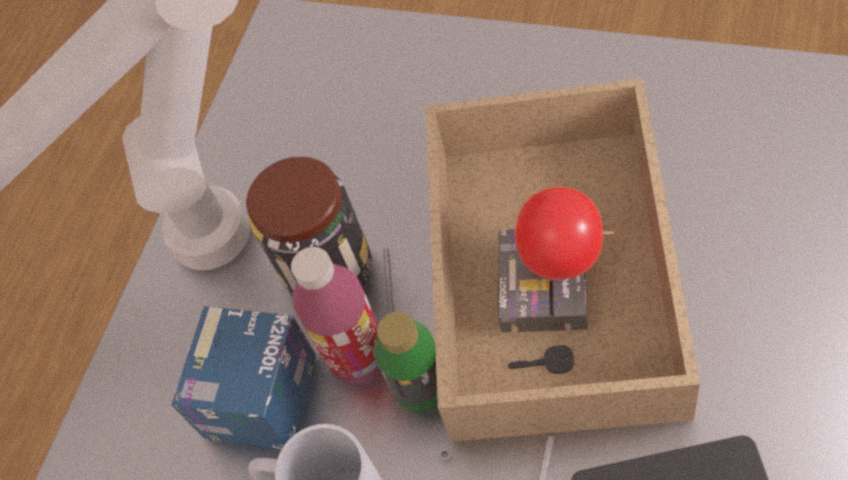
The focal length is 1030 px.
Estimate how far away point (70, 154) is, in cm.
206.2
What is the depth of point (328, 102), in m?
1.08
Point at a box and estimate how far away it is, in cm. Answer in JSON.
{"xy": [245, 377], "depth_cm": 83.8}
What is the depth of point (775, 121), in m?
0.98
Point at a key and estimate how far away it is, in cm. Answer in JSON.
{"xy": [550, 360], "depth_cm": 88.1}
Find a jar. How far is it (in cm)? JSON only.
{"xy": [305, 217], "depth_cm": 84.9}
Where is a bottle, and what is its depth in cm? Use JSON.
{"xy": [407, 360], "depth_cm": 81.3}
